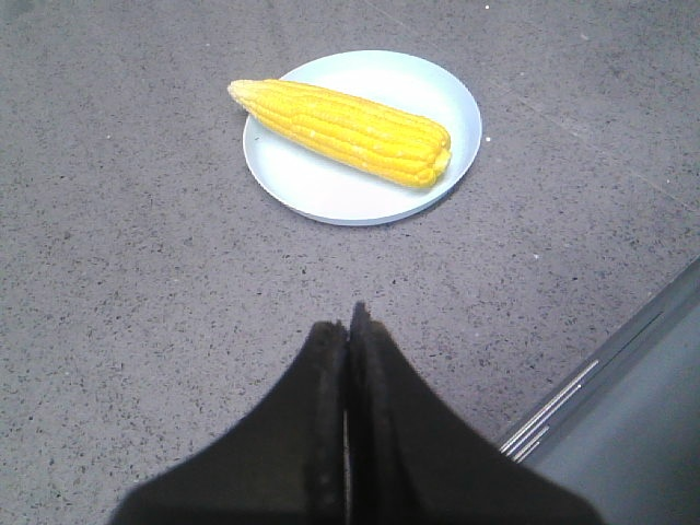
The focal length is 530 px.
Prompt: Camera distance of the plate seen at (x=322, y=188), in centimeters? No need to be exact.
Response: 40 cm.

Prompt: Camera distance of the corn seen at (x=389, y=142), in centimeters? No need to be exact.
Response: 37 cm.

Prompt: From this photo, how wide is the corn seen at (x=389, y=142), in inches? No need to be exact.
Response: 2 in.

